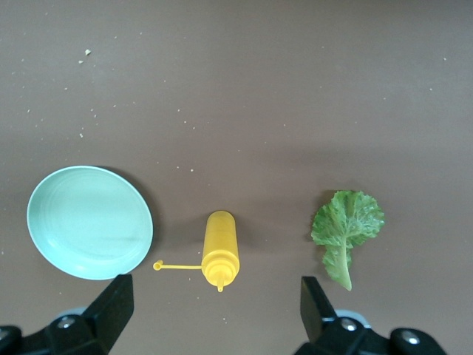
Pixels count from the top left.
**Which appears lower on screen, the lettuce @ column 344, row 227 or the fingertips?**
The fingertips are lower in the photo.

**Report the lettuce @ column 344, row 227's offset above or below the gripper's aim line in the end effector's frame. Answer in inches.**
It's 2.2 in down.

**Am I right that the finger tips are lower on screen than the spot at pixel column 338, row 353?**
No.

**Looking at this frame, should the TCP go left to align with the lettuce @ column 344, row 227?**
No

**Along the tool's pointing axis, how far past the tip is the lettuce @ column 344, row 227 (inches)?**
11.8 in ahead.

